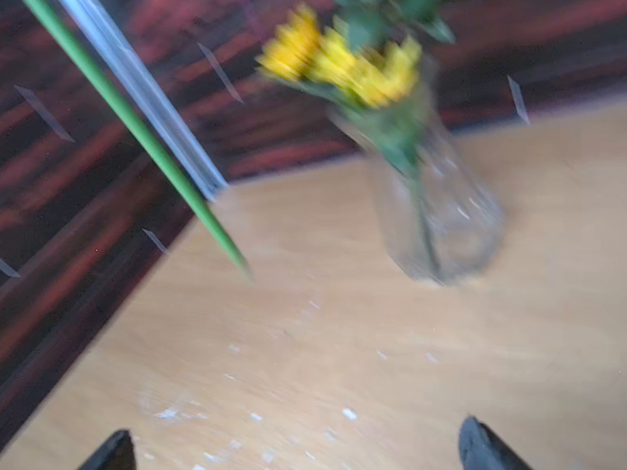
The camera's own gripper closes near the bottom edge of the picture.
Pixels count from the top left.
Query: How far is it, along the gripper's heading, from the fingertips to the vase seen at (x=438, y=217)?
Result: Measured along the approach axis, the fingertips are short of the vase seen at (x=438, y=217) by 25.8 cm.
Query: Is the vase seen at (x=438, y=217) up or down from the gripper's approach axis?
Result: In the end effector's frame, the vertical direction toward the vase seen at (x=438, y=217) is down.
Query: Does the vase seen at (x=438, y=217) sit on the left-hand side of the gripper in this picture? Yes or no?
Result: No.
